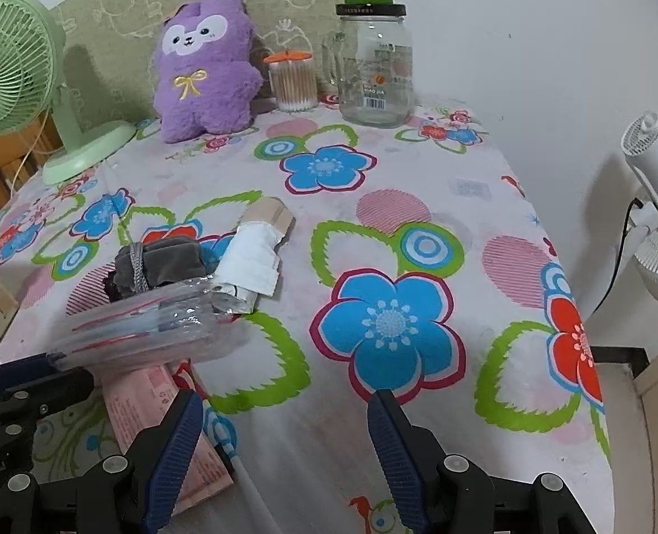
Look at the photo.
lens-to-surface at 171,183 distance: 30 centimeters.
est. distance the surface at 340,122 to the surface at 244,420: 33 centimeters.
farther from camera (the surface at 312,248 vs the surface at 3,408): The surface at 312,248.
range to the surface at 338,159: 30 centimeters.
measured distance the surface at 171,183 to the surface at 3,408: 26 centimeters.
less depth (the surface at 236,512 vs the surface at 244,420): The surface at 236,512.
